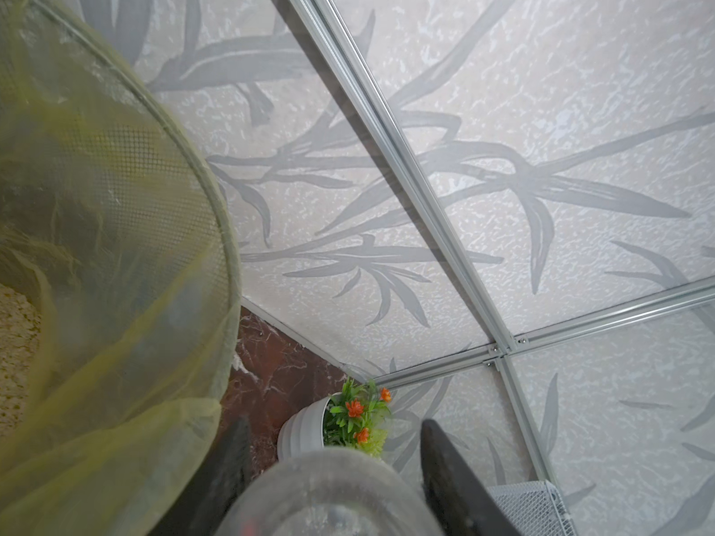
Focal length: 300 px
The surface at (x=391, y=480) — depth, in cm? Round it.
About 8 cm
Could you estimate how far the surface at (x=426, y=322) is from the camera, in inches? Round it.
About 28 in
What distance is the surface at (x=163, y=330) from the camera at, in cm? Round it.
About 20 cm
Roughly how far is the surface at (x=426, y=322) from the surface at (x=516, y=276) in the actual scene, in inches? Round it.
About 8 in
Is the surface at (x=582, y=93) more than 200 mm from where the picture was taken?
Yep
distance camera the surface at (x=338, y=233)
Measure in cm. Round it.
About 51 cm
